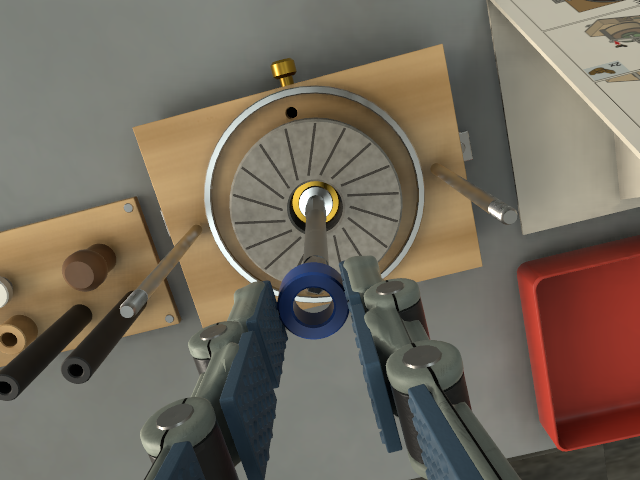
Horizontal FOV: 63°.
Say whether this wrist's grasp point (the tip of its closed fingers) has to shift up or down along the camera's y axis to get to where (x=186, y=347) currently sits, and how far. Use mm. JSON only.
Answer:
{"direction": "down", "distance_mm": 69}

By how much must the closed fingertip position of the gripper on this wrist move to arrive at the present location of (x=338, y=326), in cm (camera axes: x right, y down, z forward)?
(0.9, 0.3, 1.8)

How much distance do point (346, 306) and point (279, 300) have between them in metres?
0.024

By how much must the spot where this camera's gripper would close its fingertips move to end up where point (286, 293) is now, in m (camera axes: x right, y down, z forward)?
(-0.009, -0.009, 0.014)

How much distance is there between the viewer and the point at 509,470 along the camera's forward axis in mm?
84

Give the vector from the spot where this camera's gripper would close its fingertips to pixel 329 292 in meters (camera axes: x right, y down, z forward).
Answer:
(0.006, -0.009, 0.015)

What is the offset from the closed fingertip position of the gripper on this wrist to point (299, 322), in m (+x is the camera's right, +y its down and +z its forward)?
(-0.005, 0.002, 0.018)

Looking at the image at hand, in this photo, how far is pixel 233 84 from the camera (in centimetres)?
40.5

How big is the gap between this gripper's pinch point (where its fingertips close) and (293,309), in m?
0.019

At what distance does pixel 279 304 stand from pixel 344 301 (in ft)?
0.076

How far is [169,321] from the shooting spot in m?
0.451

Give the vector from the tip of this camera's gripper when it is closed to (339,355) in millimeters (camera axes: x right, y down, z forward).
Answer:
(20, 77, 304)

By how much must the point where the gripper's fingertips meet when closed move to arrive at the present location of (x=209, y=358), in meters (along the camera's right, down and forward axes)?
(-0.029, 0.005, -0.023)

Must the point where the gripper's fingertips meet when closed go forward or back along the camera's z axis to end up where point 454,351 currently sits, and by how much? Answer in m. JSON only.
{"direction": "back", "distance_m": 0.060}

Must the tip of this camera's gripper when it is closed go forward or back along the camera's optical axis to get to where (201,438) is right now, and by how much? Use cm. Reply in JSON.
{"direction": "back", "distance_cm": 6.1}

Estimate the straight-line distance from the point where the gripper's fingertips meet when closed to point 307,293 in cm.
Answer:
22.0

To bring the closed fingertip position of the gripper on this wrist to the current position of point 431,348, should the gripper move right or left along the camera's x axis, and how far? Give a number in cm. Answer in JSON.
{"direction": "right", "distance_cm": 2.6}

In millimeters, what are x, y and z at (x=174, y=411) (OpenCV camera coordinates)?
(-32, 38, 113)

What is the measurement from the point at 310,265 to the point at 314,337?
2.6 cm

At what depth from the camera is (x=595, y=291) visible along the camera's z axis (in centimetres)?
45.2
